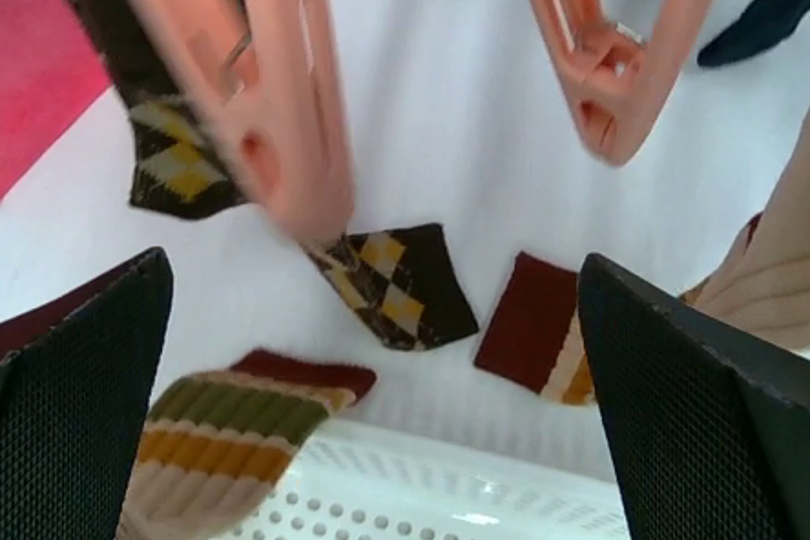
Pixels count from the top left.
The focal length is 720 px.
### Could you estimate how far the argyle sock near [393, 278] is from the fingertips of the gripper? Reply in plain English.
Right now, the argyle sock near [393, 278] is 0.258 m from the gripper tips.

